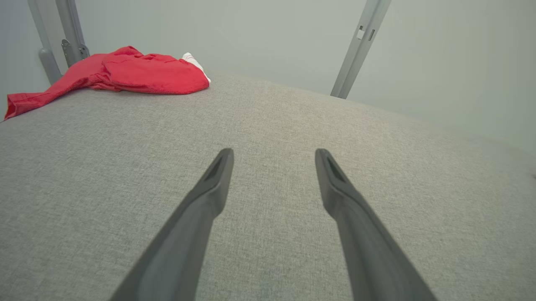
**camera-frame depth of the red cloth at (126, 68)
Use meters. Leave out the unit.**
0.295

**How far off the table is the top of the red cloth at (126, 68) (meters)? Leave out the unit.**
0.025

